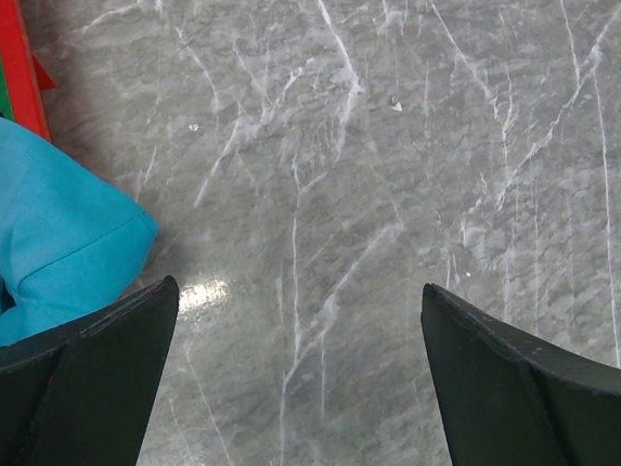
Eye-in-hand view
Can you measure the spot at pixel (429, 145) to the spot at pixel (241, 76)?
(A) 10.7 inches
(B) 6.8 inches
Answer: (B)
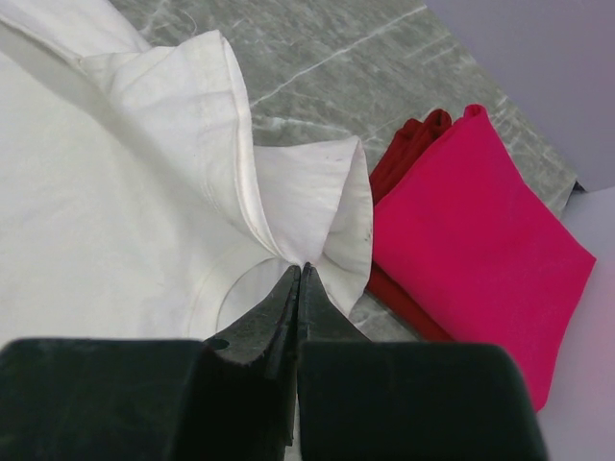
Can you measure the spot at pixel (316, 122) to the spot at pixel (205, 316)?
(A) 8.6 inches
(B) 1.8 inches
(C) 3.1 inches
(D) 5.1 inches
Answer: (A)
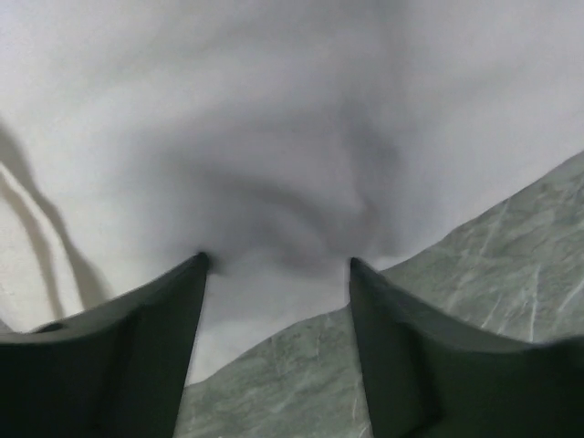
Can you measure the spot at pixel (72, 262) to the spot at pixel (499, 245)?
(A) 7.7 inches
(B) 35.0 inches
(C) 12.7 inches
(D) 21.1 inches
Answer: (A)
